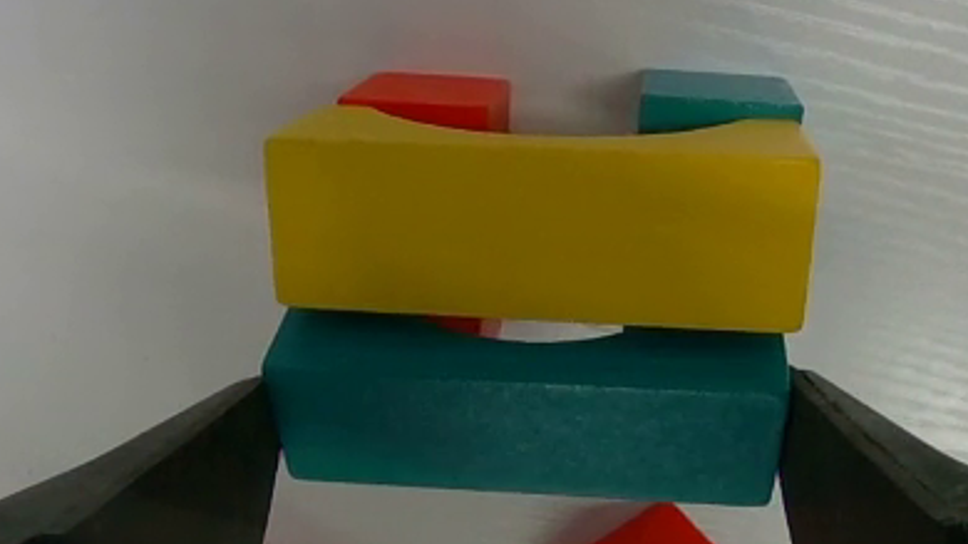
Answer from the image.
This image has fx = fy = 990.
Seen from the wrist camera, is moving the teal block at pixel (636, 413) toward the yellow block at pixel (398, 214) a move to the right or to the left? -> left
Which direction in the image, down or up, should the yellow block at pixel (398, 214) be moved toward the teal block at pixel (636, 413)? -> down
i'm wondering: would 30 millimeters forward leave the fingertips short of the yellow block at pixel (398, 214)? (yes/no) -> no
